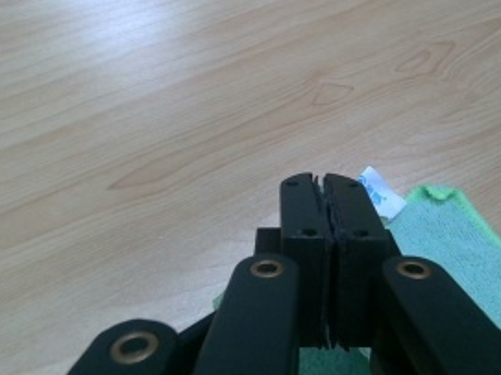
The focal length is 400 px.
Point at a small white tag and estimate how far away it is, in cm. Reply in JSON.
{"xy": [389, 202], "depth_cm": 20.9}
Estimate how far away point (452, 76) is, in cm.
27.5
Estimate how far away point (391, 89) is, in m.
0.260
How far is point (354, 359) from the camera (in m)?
0.172
